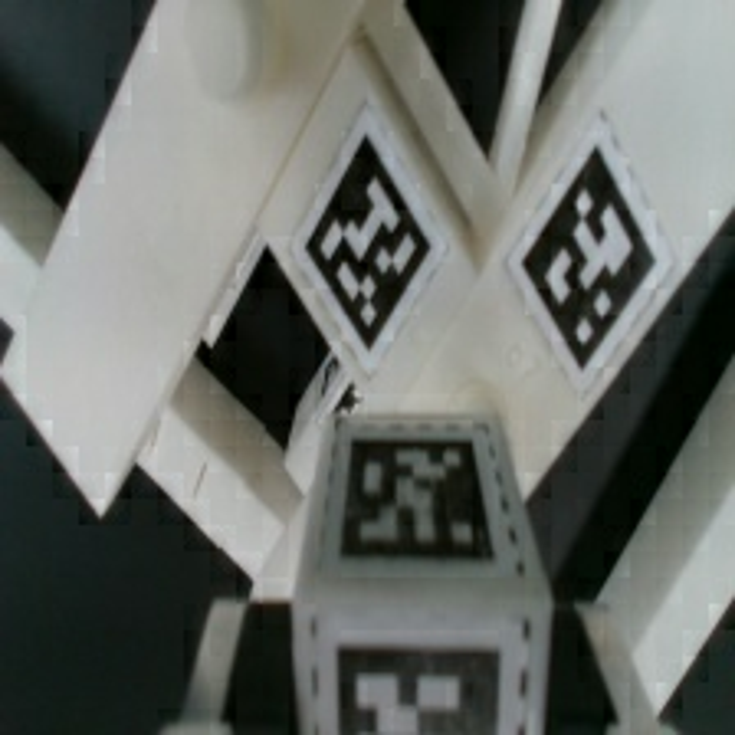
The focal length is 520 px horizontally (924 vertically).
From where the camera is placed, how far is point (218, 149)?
0.354 feet

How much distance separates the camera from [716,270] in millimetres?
208

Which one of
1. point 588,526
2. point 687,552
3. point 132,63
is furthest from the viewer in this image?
point 588,526

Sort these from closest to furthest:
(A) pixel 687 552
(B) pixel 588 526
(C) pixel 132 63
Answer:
1. (C) pixel 132 63
2. (A) pixel 687 552
3. (B) pixel 588 526

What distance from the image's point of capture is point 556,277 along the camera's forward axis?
11.4 centimetres

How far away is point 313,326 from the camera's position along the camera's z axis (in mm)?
209

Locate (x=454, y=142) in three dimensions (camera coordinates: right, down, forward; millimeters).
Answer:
(19, -28, 118)

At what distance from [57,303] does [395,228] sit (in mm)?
75

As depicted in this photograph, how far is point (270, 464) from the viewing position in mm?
210

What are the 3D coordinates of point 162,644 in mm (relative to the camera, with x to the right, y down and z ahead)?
(-103, 78, 255)

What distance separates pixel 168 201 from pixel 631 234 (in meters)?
0.099

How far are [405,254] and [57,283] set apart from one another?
0.250 feet

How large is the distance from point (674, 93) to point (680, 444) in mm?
144

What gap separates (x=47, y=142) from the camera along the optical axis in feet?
0.658

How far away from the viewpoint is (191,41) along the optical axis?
0.093m

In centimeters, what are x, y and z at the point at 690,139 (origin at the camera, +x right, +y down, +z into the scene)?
(6.6, -2.6, 10.9)

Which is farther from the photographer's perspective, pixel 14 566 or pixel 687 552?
pixel 14 566

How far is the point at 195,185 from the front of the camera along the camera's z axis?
0.110 meters

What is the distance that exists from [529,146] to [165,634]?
216 mm

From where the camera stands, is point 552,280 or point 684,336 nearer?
point 552,280

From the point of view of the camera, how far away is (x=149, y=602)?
0.820 ft

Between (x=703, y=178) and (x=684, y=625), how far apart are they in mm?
136
